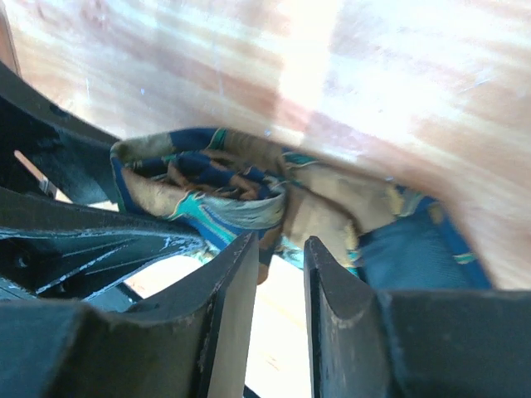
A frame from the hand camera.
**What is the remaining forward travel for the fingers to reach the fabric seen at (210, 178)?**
1.7 inches

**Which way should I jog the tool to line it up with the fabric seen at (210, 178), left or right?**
left

